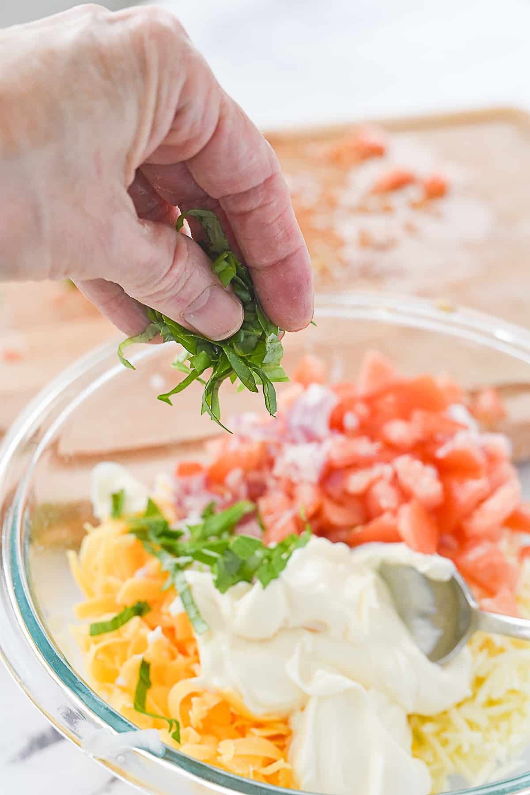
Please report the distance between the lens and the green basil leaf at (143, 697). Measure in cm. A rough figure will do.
The green basil leaf at (143, 697) sits about 30 cm away.

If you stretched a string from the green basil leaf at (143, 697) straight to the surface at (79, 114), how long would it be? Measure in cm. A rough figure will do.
Roughly 15 cm.

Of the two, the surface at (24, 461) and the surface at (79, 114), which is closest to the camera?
The surface at (79, 114) is nearer.

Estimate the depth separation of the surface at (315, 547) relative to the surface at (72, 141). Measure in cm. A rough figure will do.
My estimate is 11 cm.

